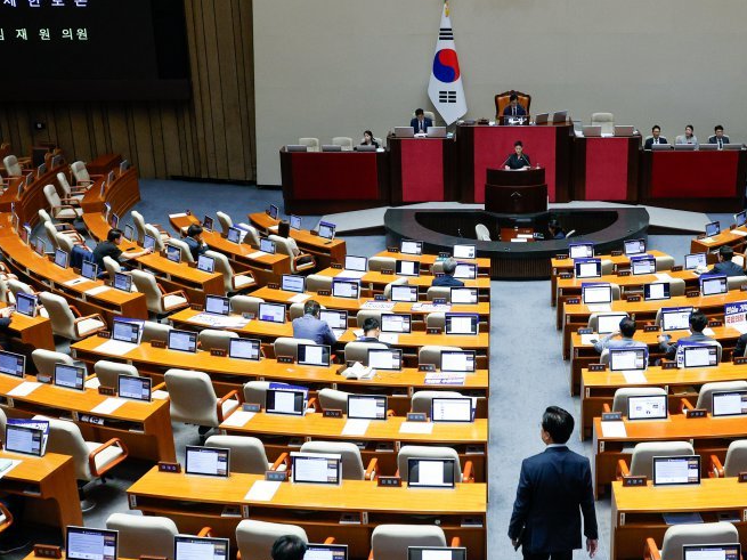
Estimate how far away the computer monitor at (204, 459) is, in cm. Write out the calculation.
Endpoints: (184, 459), (229, 463)
Actual size ≈ 31.5 cm
Size in pixels = sqrt((229 - 184)^2 + (463 - 459)^2) = 45 px
Focal length ≈ 960 px
Distance = focal length * actual size / size in pixels = 960 * 31.5 / 45 = 672.0 cm
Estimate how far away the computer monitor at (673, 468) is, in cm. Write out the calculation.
Endpoints: (653, 471), (700, 469)
Actual size ≈ 31.6 cm
Size in pixels = sqrt((700 - 653)^2 + (471 - 469)^2) = 47 px
Distance = focal length * actual size / size in pixels = 960 * 31.6 / 47 = 645.4 cm
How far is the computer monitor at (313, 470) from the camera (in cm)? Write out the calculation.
Endpoints: (291, 467), (341, 470)
Actual size ≈ 34.6 cm
Size in pixels = sqrt((341 - 291)^2 + (470 - 467)^2) = 50 px
Distance = focal length * actual size / size in pixels = 960 * 34.6 / 50 = 664.3 cm
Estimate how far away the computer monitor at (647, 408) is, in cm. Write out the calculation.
Endpoints: (627, 408), (667, 406)
Actual size ≈ 32.8 cm
Size in pixels = sqrt((667 - 627)^2 + (408 - 406)^2) = 40 px
Distance = focal length * actual size / size in pixels = 960 * 32.8 / 40 = 787.2 cm
